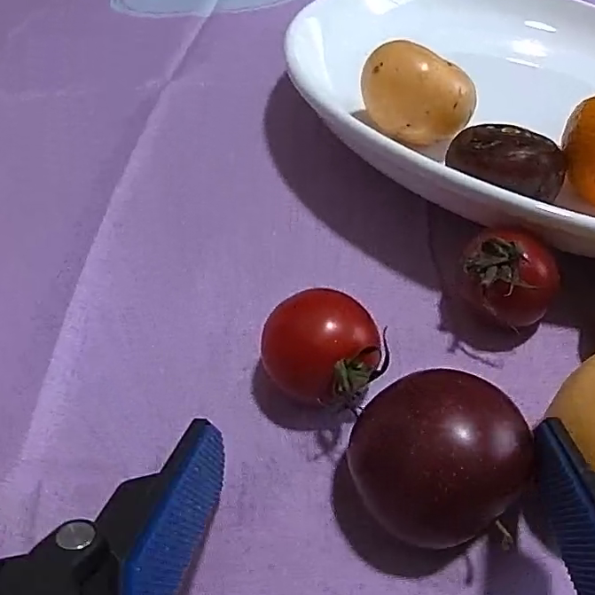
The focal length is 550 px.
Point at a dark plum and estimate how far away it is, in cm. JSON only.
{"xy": [439, 467], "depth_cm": 10.3}
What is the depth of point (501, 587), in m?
0.114
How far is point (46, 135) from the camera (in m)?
0.220
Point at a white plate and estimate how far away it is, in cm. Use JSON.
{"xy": [465, 24], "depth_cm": 30.4}
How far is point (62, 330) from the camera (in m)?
0.150
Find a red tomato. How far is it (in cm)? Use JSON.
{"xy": [319, 343], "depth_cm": 12.7}
